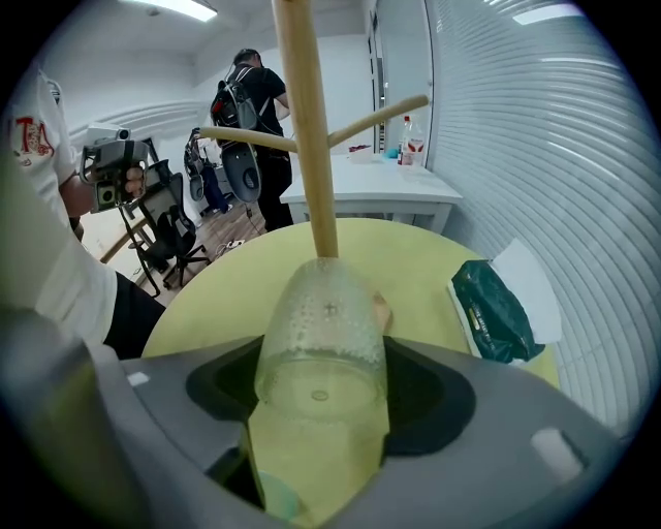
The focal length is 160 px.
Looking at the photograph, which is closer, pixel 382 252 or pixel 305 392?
pixel 305 392

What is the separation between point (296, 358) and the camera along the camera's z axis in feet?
0.226

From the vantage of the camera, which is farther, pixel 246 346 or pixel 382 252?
pixel 382 252

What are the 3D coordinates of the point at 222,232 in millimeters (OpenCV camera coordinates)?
(-1542, -417, 1998)

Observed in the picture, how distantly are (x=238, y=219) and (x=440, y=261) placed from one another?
2.635 m

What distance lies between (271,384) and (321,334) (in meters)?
0.044

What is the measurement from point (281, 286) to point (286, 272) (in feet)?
0.118

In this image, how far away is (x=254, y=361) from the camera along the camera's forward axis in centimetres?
8.0

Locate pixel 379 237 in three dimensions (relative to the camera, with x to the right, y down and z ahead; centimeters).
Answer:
(12.3, -5.9, 36.2)

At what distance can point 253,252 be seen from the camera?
0.365 meters

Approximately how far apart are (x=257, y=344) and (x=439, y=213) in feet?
1.931

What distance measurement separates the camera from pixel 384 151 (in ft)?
4.724

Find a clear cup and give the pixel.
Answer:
(321, 342)

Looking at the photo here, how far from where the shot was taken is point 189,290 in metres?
0.292

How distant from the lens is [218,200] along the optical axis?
2.297 m

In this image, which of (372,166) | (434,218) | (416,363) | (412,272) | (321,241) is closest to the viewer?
(416,363)

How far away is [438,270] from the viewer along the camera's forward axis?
271mm

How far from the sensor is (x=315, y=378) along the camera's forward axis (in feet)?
0.230

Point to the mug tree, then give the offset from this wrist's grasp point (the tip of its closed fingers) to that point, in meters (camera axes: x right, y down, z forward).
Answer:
(308, 134), offset (-0.004, -0.124, -0.033)
